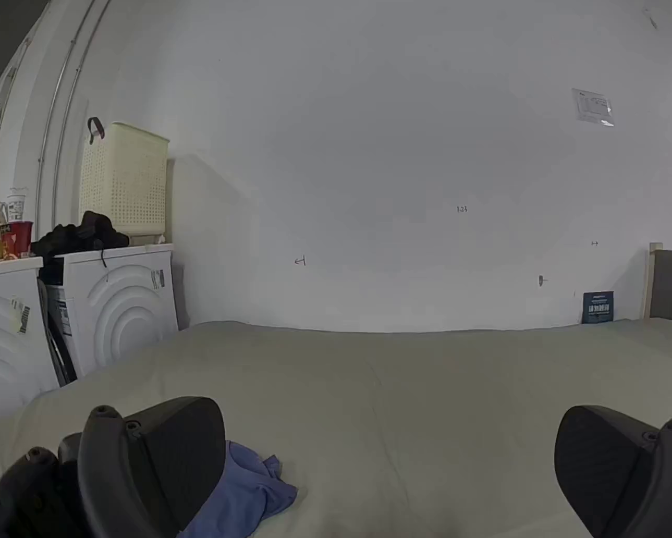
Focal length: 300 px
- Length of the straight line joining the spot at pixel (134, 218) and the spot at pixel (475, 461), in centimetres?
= 137.1
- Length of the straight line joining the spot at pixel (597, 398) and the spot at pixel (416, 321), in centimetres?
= 74.3
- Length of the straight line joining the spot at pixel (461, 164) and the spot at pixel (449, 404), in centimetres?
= 88.2
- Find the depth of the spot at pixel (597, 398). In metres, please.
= 0.417
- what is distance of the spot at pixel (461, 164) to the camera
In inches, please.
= 40.3
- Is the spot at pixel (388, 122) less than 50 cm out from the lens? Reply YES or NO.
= NO
